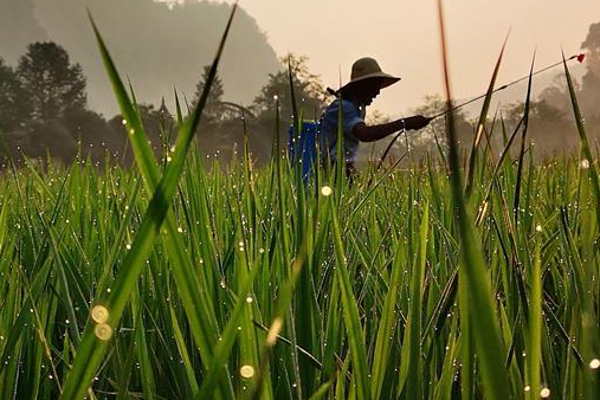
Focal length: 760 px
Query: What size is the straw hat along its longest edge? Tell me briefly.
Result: My estimate is 1.3 ft.
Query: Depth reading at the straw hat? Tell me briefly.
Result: About 15.7 ft.
